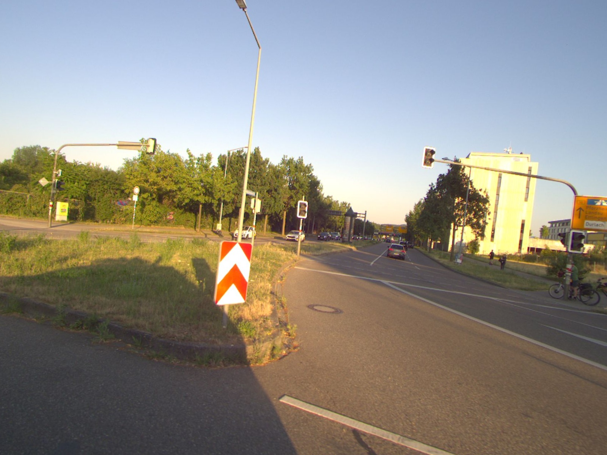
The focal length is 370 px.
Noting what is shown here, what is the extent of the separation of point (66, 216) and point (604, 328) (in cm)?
3295

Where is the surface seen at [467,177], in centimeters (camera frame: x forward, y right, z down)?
(3977, 1706, -504)

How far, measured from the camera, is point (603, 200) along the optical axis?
55.9 feet

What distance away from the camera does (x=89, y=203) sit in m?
33.6

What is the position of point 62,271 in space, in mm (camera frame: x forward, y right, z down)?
(6620, -4348, 768)

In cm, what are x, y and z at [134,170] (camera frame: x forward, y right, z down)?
(3720, -1696, -552)

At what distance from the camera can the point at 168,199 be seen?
135 feet

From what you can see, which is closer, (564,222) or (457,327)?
(457,327)

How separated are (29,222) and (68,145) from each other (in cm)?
711

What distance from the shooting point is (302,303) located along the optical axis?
805 centimetres

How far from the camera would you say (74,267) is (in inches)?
301

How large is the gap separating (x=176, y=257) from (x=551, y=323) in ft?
35.5

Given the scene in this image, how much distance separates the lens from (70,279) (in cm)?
629

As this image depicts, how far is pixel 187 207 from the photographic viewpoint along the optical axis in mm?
45896

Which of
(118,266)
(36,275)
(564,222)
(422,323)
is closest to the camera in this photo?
(36,275)

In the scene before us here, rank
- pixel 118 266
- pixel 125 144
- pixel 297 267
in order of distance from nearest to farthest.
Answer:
pixel 118 266 < pixel 297 267 < pixel 125 144

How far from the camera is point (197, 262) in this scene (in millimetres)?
10903

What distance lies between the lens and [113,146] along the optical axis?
76.1 feet

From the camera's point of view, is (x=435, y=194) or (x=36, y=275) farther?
(x=435, y=194)

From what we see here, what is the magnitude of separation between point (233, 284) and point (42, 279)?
3753 mm

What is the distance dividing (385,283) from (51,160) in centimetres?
3198

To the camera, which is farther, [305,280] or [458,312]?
[305,280]

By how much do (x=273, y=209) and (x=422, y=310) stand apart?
48888 mm
